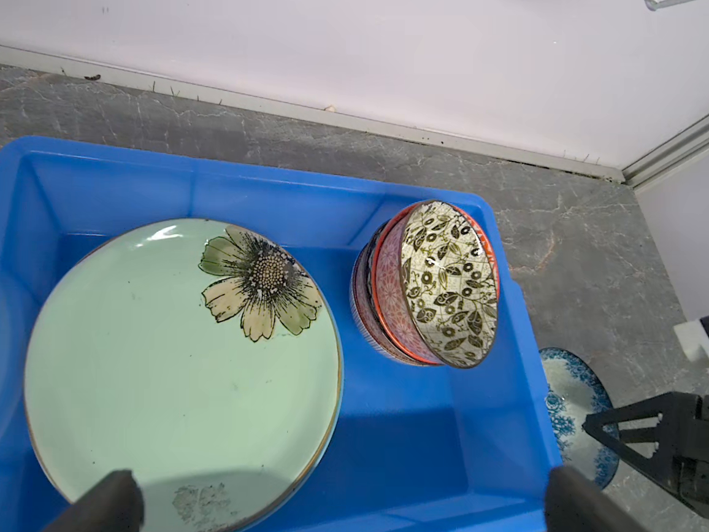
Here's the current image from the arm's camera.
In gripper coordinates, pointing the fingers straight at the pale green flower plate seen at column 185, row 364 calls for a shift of 10.1 cm to the left and 10.3 cm down.
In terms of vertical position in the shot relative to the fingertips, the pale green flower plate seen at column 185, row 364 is further up.
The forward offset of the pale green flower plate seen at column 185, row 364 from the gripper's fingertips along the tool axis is 16.7 cm.
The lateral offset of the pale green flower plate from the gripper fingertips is 10.1 cm to the left.
